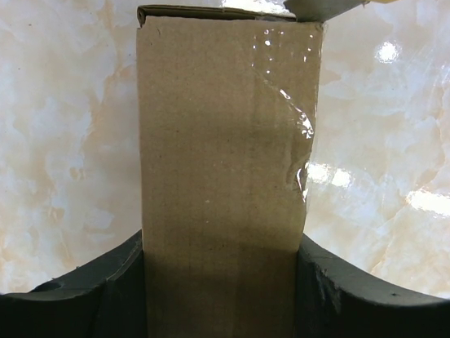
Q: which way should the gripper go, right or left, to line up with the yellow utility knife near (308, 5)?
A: right
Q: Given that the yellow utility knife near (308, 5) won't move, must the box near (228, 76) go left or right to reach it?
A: right
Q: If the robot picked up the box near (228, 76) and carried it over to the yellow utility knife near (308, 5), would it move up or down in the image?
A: up
